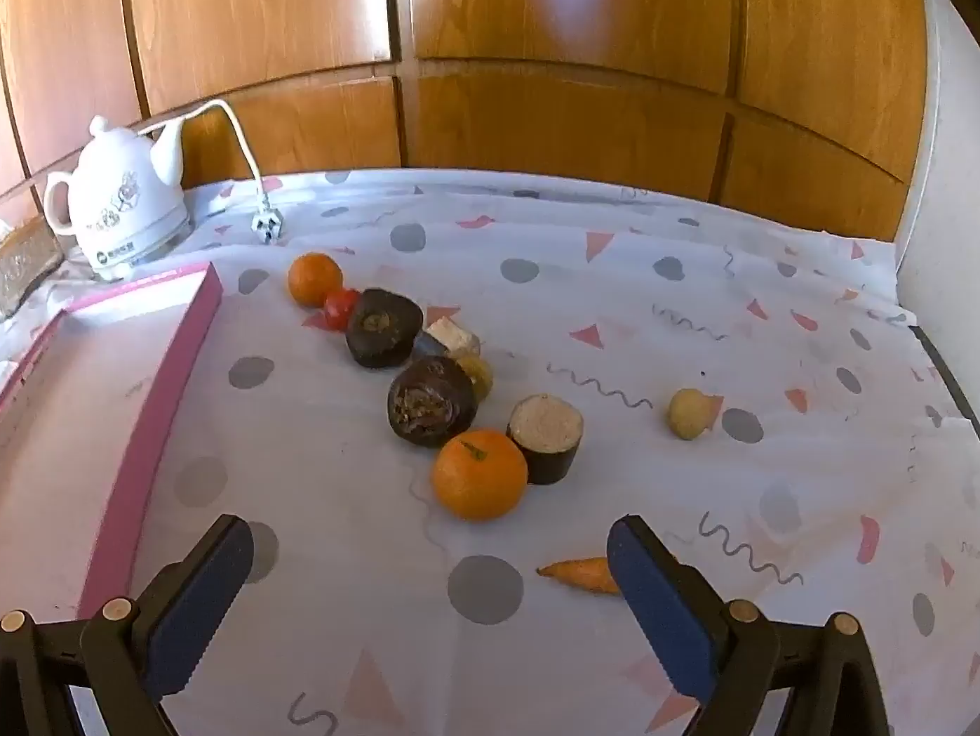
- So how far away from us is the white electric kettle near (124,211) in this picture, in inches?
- Its depth is about 14.2 inches.
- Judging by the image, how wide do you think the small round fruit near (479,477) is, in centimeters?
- Probably around 3.9 centimeters.
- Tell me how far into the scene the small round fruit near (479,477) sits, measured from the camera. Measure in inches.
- Looks like 6.6 inches.
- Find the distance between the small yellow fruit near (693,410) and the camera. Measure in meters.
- 0.202 meters from the camera.
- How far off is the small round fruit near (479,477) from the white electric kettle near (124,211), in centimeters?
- approx 46.5 centimeters
